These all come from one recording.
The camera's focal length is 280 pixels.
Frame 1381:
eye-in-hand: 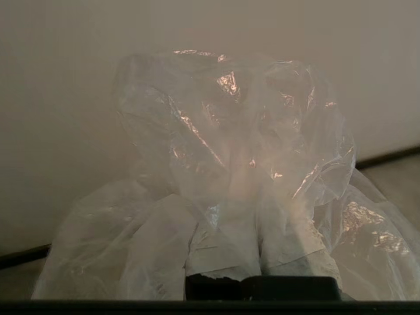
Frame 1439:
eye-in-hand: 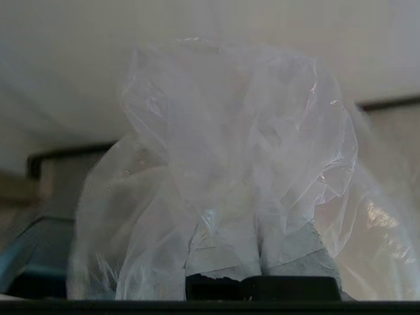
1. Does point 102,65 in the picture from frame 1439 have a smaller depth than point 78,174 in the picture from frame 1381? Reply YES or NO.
YES
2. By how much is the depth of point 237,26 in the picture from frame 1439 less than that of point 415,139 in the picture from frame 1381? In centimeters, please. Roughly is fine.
44 centimeters
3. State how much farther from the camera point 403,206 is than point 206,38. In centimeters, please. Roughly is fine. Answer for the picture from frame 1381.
33 centimeters
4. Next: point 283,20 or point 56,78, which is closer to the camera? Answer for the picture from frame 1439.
Point 283,20
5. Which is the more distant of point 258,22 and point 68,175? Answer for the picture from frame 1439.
Point 68,175
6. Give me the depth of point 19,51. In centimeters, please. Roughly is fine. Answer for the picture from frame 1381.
44 centimeters
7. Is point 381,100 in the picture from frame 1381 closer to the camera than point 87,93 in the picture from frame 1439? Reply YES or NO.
NO
